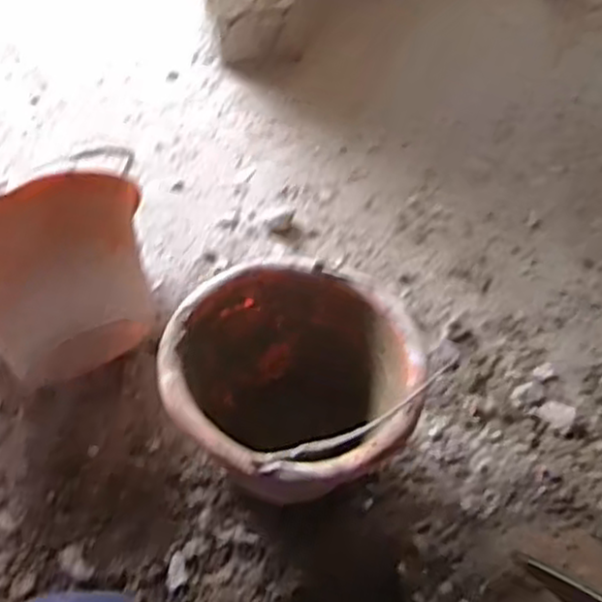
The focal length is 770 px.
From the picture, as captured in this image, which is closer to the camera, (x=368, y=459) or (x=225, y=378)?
(x=368, y=459)

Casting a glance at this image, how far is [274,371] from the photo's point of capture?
2.931 ft

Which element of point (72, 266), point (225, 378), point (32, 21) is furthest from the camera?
point (32, 21)

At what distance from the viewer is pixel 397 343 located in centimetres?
77.4

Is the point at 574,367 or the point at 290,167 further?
the point at 290,167

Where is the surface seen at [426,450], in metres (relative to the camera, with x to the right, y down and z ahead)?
(0.136, 0.161, 0.872)

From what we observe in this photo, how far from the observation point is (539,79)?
3.816 ft

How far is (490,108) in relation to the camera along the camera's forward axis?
1.15m

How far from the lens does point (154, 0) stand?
4.459 ft

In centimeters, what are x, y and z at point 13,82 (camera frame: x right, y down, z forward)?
(-47.4, -35.9, 121.8)

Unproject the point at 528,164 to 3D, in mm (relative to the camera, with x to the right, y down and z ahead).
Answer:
(320, -194, 1084)

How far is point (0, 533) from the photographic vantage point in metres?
0.82

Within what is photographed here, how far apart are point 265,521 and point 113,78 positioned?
0.76 meters

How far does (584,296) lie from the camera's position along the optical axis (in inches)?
37.99

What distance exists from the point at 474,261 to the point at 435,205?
10.2 cm

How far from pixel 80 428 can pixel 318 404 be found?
273 mm

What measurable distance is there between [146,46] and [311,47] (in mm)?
281

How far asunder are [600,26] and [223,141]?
0.63 meters

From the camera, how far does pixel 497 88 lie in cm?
116.6

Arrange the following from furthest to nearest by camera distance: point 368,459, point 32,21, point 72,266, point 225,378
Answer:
1. point 32,21
2. point 225,378
3. point 72,266
4. point 368,459

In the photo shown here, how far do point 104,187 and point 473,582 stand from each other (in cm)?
56.6

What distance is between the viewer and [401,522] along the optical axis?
0.82 m

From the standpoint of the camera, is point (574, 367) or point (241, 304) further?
point (574, 367)
